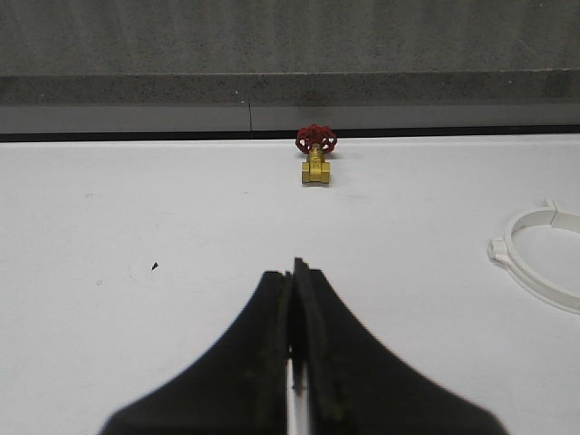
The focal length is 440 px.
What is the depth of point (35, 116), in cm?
60.9
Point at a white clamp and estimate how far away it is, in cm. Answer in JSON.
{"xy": [502, 251], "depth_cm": 43.3}
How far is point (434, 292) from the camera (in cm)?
41.5
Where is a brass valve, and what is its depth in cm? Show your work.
Pixel: (314, 168)
Edge pixels: (302, 163), (329, 163)
Span in pixels = 329 - 302 = 27 px
Physical span ≈ 3.3 cm
Depth = focal length * physical span / span in pixels = 440 * 3.3 / 27 = 53.8 cm
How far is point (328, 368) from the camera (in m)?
0.072
